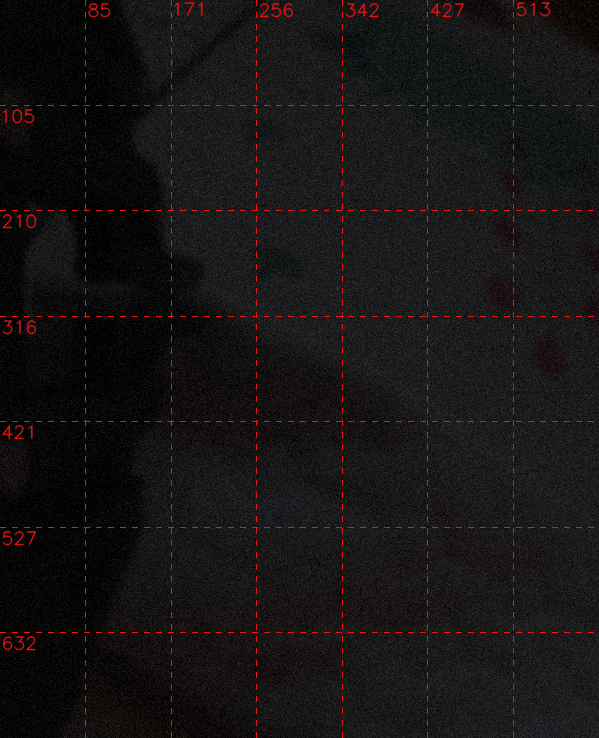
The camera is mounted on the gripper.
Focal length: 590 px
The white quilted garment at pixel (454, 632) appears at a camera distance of 17.1 cm.
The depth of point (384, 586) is 16.1 cm.
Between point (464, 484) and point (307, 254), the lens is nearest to point (464, 484).
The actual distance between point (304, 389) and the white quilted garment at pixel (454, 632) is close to 9.3 cm.
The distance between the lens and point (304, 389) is 15.9 cm.
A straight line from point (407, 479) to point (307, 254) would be 15.0 cm long.
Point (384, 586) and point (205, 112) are 26.4 cm apart.
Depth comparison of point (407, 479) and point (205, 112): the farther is point (205, 112).
